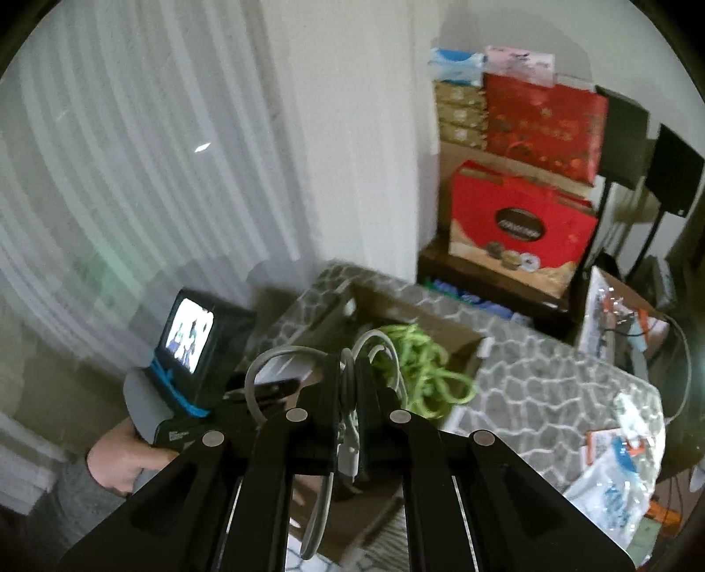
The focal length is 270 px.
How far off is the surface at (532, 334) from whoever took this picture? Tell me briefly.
Close to 28.4 cm.
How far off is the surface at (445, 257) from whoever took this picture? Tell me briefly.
Close to 66.2 cm.
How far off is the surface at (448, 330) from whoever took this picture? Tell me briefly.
Close to 26.6 cm.
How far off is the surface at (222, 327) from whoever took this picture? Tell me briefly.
Close to 16.3 cm.
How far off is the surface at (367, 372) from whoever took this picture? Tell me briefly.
Close to 10.6 cm.
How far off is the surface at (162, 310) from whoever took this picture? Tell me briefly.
Close to 37.9 cm.
